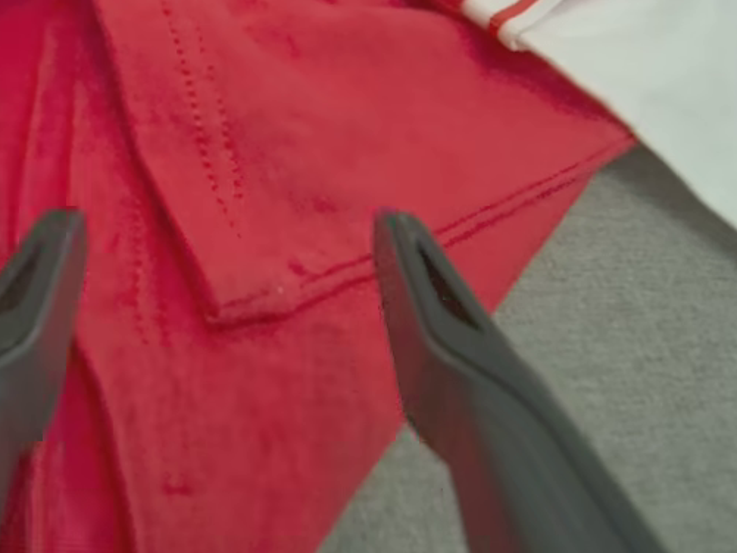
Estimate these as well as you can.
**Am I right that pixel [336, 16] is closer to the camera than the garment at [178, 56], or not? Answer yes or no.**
No

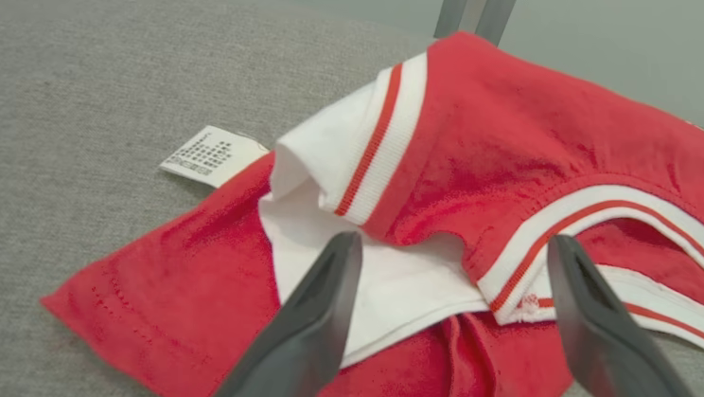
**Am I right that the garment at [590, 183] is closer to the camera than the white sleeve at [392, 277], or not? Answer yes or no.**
No

